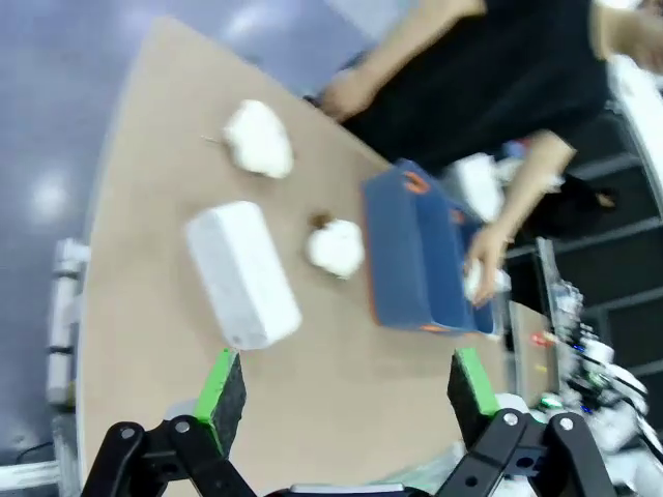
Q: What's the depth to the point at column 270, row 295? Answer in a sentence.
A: The point at column 270, row 295 lies at roughly 0.34 m from the camera.
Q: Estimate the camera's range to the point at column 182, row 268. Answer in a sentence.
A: The camera is separated from the point at column 182, row 268 by 0.35 m.
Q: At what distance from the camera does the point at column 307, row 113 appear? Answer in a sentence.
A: The estimated depth of the point at column 307, row 113 from the camera is 0.58 m.
